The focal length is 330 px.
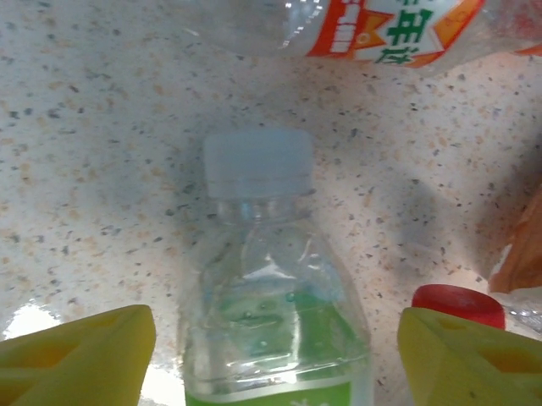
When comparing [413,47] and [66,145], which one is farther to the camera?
[66,145]

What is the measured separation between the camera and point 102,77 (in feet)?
0.383

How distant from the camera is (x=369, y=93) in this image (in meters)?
0.136

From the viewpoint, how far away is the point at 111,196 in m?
0.122

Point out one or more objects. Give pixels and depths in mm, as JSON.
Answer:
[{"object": "green-label bottle", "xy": [275, 339], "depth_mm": 82}]

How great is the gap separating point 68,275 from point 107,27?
0.091 metres

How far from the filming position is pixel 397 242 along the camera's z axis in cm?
14.6

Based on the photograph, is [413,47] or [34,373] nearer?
[34,373]

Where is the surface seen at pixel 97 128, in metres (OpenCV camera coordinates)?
(-0.063, -0.027, 0.118)

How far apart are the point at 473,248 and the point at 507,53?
0.089 meters

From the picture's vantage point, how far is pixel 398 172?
142mm

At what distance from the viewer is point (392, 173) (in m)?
0.142

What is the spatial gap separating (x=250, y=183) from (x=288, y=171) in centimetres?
1.6

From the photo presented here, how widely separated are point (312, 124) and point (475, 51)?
0.070m

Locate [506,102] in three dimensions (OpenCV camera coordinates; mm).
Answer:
(107, -45, 148)

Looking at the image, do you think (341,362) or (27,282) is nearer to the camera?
(341,362)

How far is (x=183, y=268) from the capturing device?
0.426 ft

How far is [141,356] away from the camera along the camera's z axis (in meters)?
0.086
